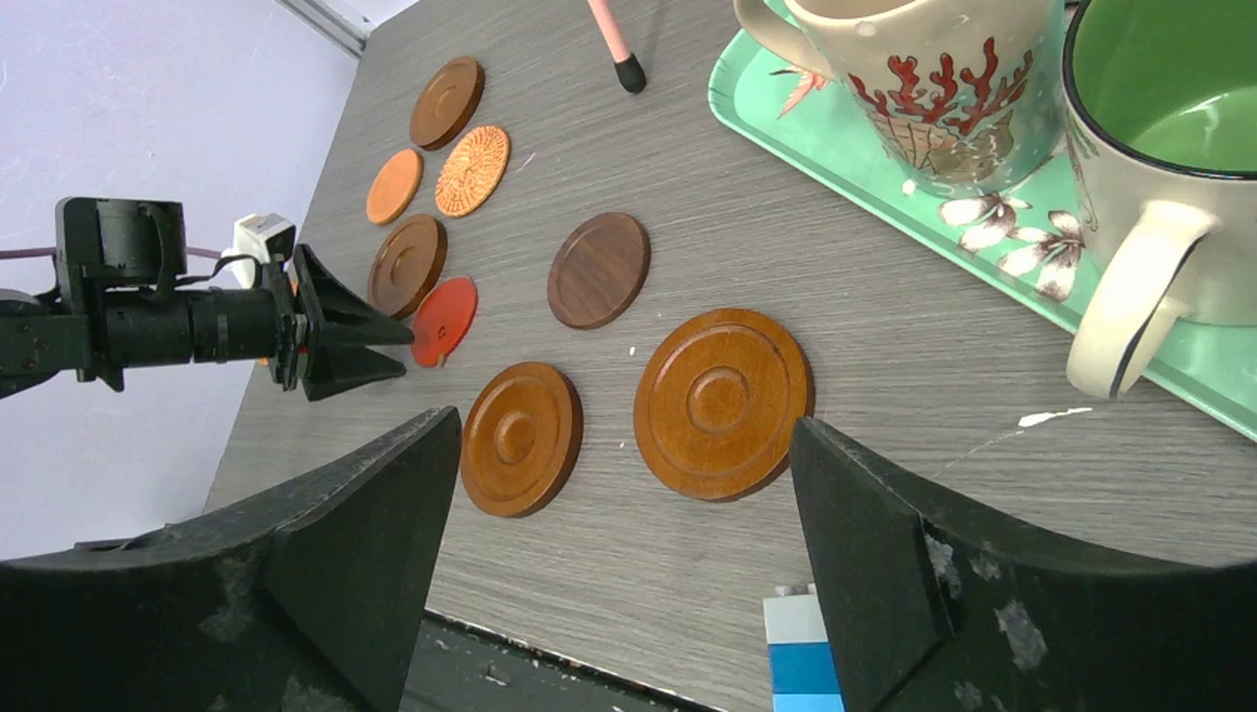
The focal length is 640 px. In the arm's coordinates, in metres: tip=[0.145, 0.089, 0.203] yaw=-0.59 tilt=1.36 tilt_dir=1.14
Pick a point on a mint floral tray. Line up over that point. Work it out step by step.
Mint floral tray: pixel (1010, 236)
Where the gripper would land: (883, 536)
Gap right in the picture ≈ 0.081 m
Gap up in the picture ≈ 0.129 m
Picture right, in the arm's axes = (cos(yaw), sin(yaw)) = (cos(-0.59), sin(-0.59)) = (0.831, -0.556)
Picture up, in the arm's axes = (-sin(yaw), cos(yaw)) = (0.556, 0.831)
Move = gap right × picture right + gap up × picture up = 0.081 × (0.831, -0.556) + 0.129 × (0.556, 0.831) = (0.139, 0.062) m
Goal = tip + move = (0.145, 0.089) + (0.139, 0.062) = (0.284, 0.151) m
Distance to move = √(0.139² + 0.062²) = 0.152 m
Lined up already (within 0.02 m)? 0.152 ≥ 0.02, so no
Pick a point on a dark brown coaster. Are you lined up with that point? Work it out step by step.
Dark brown coaster: pixel (599, 266)
Where the gripper would land: (883, 536)
Gap right in the picture ≈ -0.164 m
Gap up in the picture ≈ 0.200 m
Picture right, in the arm's axes = (cos(yaw), sin(yaw)) = (cos(-0.59), sin(-0.59)) = (0.831, -0.556)
Picture up, in the arm's axes = (-sin(yaw), cos(yaw)) = (0.556, 0.831)
Move = gap right × picture right + gap up × picture up = -0.164 × (0.831, -0.556) + 0.200 × (0.556, 0.831) = (-0.025, 0.257) m
Goal = tip + move = (0.145, 0.089) + (-0.025, 0.257) = (0.120, 0.346) m
Distance to move = √((-0.025)² + 0.257²) = 0.258 m
Lined up (within 0.02 m)? 0.258 ≥ 0.02, so no
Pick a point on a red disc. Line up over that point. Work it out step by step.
Red disc: pixel (446, 310)
Where the gripper would land: (883, 536)
Gap right in the picture ≈ -0.336 m
Gap up in the picture ≈ 0.220 m
Picture right, in the arm's axes = (cos(yaw), sin(yaw)) = (cos(-0.59), sin(-0.59)) = (0.831, -0.556)
Picture up, in the arm's axes = (-sin(yaw), cos(yaw)) = (0.556, 0.831)
Move = gap right × picture right + gap up × picture up = -0.336 × (0.831, -0.556) + 0.220 × (0.556, 0.831) = (-0.157, 0.370) m
Goal = tip + move = (0.145, 0.089) + (-0.157, 0.370) = (-0.012, 0.459) m
Distance to move = √((-0.157)² + 0.370²) = 0.402 m
Lined up already (within 0.02 m)? 0.402 ≥ 0.02, so no
